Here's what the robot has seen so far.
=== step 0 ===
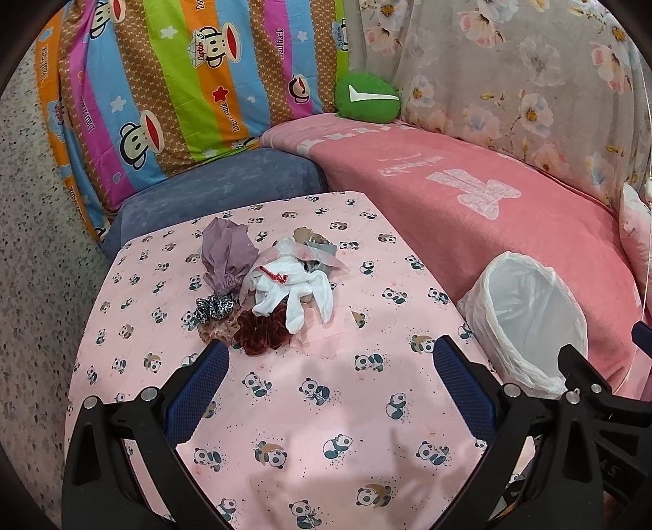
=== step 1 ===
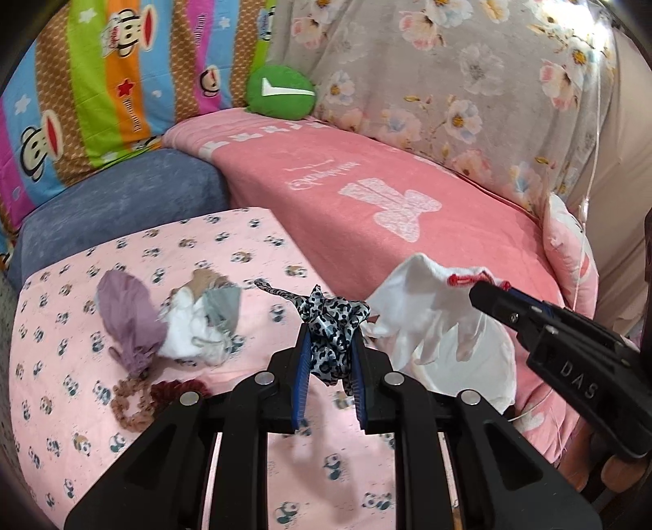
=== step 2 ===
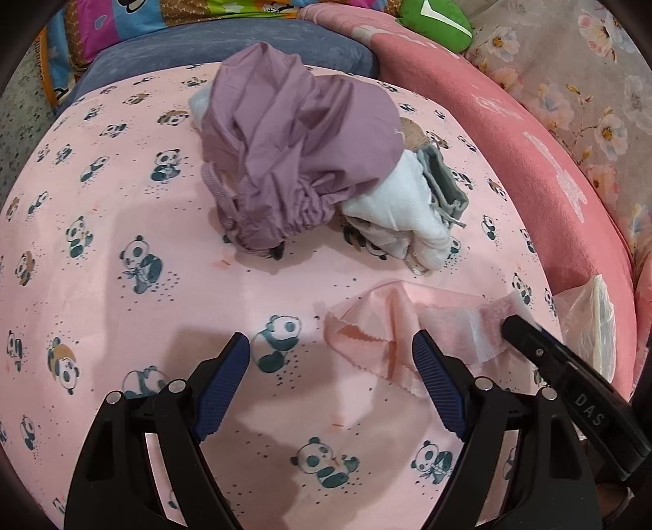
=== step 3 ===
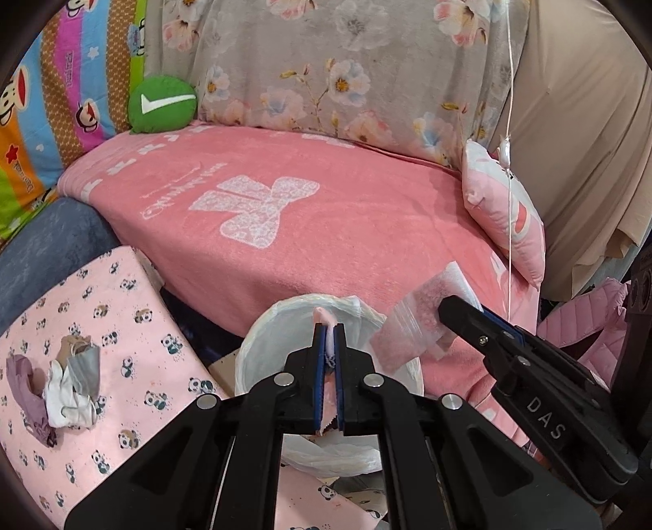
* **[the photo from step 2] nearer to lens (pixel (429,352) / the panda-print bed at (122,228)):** pixel (429,352)
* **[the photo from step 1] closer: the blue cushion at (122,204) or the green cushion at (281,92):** blue cushion
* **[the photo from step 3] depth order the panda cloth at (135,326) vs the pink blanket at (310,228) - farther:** pink blanket
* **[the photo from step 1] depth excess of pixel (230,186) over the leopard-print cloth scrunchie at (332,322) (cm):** 59.0
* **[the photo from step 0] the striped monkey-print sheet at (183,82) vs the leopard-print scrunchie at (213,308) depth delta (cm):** 29.6
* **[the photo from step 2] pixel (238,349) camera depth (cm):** 10.3
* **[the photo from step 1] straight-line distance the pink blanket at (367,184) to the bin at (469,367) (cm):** 51.2
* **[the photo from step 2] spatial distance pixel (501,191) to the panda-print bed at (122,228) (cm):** 39.9
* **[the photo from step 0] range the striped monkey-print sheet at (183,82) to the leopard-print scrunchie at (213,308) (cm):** 87.5
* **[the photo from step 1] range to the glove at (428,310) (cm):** 16.0
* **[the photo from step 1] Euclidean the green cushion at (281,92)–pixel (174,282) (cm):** 105.3
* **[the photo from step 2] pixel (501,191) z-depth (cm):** 26.7
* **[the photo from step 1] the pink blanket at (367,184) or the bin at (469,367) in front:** bin
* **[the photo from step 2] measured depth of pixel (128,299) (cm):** 10.8
